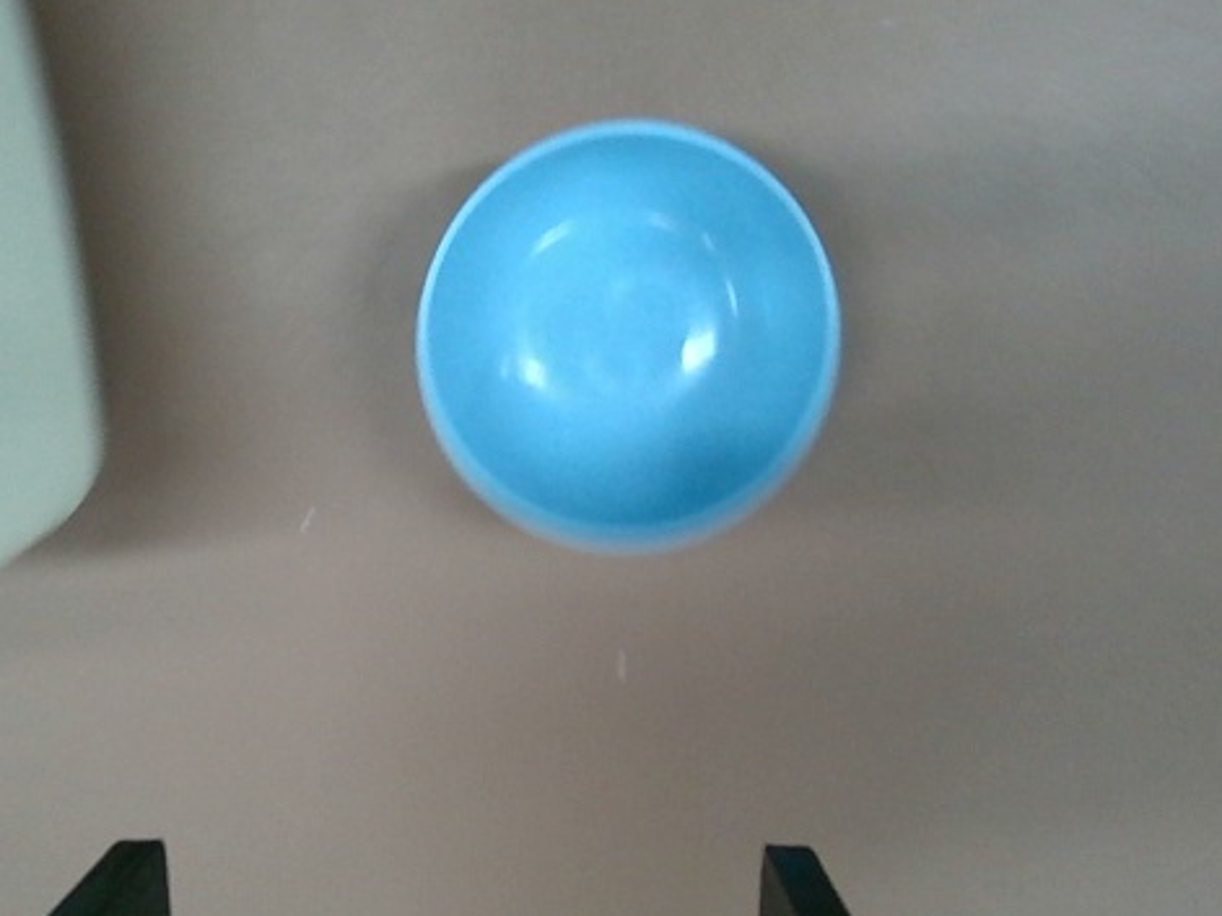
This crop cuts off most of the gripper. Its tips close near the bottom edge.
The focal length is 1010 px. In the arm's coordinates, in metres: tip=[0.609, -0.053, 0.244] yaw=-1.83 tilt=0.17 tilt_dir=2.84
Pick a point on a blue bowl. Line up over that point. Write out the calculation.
Blue bowl: at (631, 325)
Where the gripper would land: (504, 521)
Gap right in the picture ≈ 0.047 m
Gap up in the picture ≈ 0.079 m
Picture right, in the arm's axes = (cos(yaw), sin(yaw)) = (cos(-1.83), sin(-1.83)) = (-0.256, -0.967)
Picture up, in the arm's axes = (-sin(yaw), cos(yaw)) = (0.967, -0.256)
Move = gap right × picture right + gap up × picture up = 0.047 × (-0.256, -0.967) + 0.079 × (0.967, -0.256) = (0.064, -0.066) m
Goal = tip + move = (0.609, -0.053) + (0.064, -0.066) = (0.673, -0.119) m
Length of the move = √(0.064² + (-0.066)²) = 0.092 m
Lined up before the move (within 0.02 m)? 0.092 ≥ 0.02, so no
